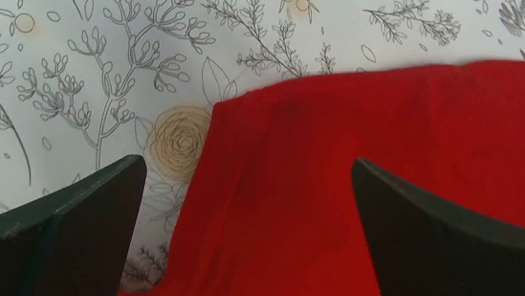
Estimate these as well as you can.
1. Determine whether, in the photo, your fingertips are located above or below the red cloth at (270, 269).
Above
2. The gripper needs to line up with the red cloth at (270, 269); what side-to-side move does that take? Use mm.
Right 13 mm
